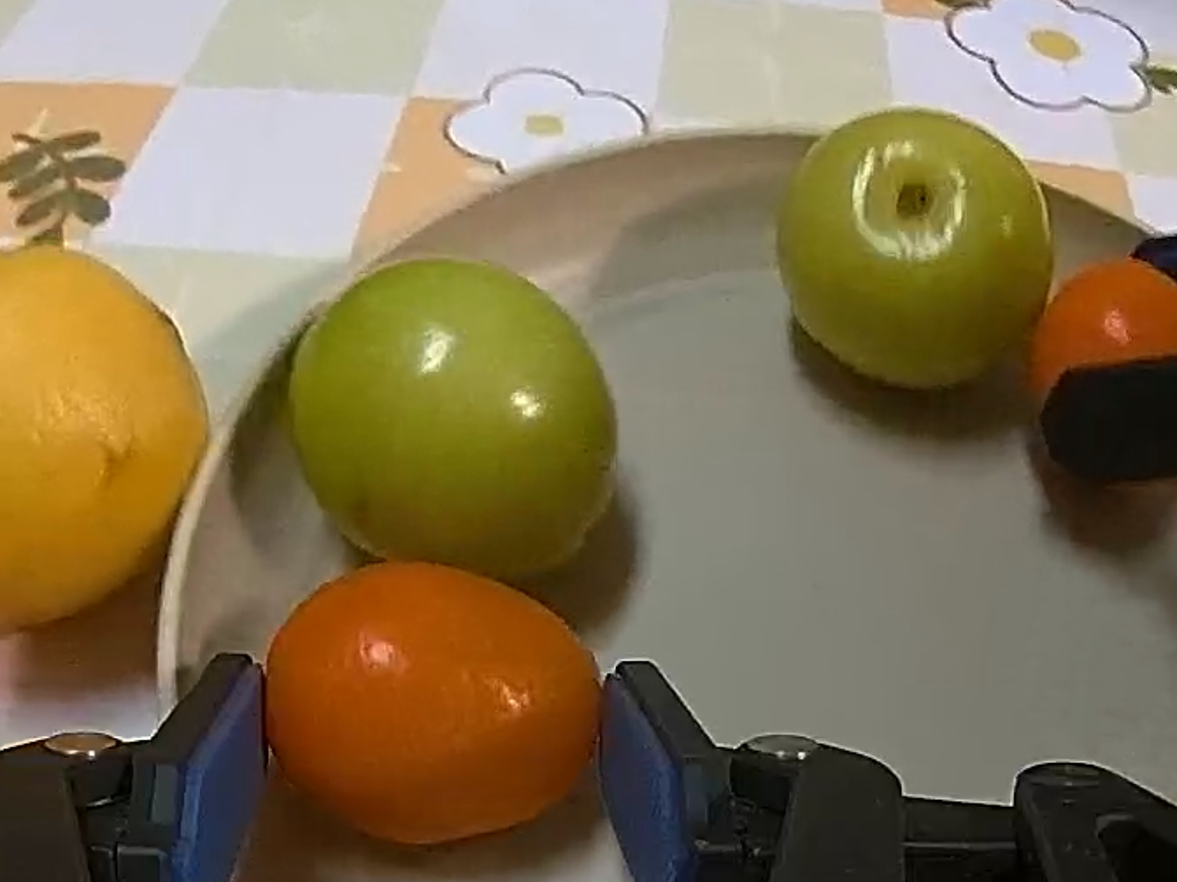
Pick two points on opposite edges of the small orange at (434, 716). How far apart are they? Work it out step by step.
Actual size ≈ 3.6 cm
Opposite edges: (434, 561), (434, 847)
Size in the image = 847 - 561 = 286 px
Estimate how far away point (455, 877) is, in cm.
16.7
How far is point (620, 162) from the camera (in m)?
0.235
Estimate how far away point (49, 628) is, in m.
0.203
